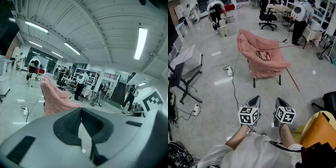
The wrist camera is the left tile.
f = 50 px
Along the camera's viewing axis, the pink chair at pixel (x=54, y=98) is 51 cm out.
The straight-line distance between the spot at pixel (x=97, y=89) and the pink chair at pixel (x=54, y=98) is 315 cm.
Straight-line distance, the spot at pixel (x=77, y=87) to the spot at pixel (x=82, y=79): 50 cm.
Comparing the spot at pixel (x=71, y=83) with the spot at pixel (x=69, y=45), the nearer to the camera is the spot at pixel (x=69, y=45).
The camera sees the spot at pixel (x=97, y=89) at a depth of 337 cm.
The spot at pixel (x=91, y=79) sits 354 cm from the camera.
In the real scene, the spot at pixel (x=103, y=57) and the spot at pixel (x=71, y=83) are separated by 286 cm, point to point.
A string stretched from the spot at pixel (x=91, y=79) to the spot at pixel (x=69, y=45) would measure 254 cm.
